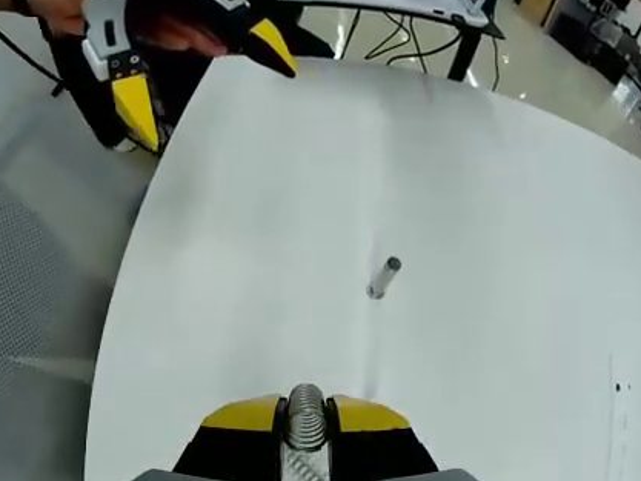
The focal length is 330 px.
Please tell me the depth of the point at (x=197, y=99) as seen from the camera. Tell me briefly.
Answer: Close to 0.396 metres.
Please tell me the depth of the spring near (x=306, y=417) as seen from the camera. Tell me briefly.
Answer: Close to 0.101 metres.
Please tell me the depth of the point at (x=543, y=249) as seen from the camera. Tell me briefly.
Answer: Close to 0.324 metres.
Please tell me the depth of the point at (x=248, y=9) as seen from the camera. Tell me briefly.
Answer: Close to 0.187 metres.
